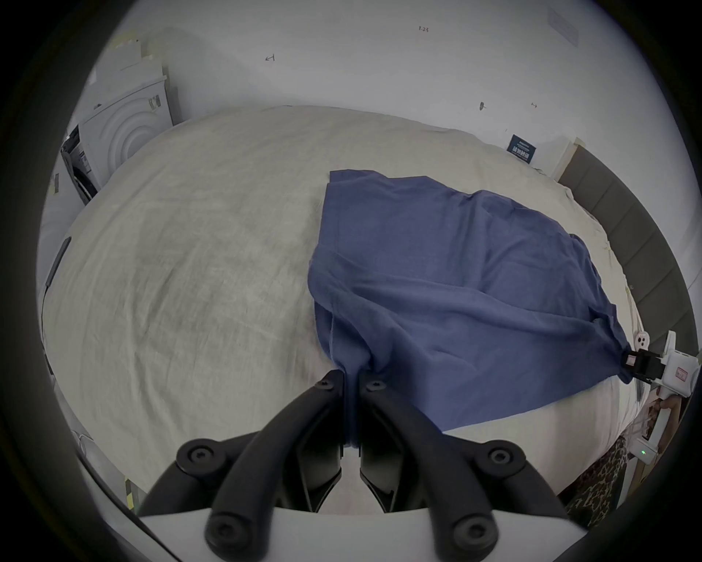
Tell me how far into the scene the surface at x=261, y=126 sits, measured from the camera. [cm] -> 45.1 centimetres, roughly.
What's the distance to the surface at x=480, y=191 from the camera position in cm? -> Roughly 30.8 centimetres.
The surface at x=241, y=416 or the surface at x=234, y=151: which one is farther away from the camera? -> The surface at x=234, y=151 sits farther back.
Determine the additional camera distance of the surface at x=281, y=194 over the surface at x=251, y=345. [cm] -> About 10.5 centimetres further away.
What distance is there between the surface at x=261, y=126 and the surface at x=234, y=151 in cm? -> The distance is about 20.2 centimetres.
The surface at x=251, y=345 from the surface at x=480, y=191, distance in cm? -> About 41.5 centimetres.
